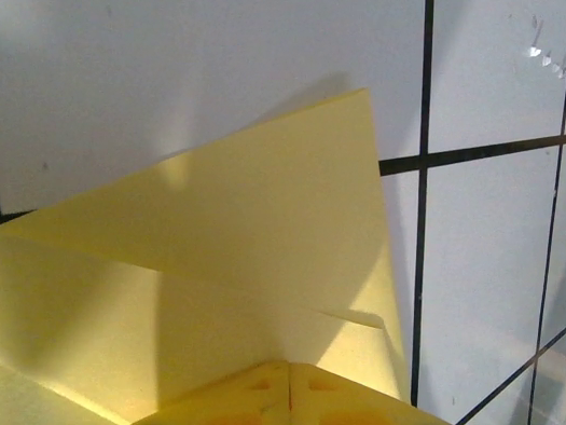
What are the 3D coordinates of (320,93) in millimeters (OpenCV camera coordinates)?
(8, -25, 89)

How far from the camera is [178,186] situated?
0.236 ft

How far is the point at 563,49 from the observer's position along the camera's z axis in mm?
165

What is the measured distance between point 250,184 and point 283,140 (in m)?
0.01

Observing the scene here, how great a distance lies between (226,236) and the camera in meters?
0.08

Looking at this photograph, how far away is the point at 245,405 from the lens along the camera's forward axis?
2.79 inches

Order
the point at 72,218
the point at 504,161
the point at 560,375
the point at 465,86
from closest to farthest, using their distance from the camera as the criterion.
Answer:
the point at 72,218, the point at 465,86, the point at 504,161, the point at 560,375

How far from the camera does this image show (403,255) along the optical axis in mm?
117

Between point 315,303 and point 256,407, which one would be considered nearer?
point 256,407

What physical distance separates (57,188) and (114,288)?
0.059 feet

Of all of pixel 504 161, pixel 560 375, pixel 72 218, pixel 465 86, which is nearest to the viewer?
pixel 72 218

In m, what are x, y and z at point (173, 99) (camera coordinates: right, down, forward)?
(-0.018, -0.018, 0.069)

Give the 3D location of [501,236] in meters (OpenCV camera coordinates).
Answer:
(0.079, 0.009, 0.155)

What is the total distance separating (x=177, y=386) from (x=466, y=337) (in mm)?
111

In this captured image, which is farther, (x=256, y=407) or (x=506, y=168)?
(x=506, y=168)

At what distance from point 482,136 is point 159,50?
107 mm

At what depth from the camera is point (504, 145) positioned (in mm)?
145

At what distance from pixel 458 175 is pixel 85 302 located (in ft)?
0.35

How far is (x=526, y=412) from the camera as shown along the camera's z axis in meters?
0.20

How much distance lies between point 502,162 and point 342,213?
80mm

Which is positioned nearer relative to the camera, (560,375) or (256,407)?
(256,407)

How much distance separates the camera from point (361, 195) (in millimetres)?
102

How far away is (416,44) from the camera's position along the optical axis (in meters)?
0.11
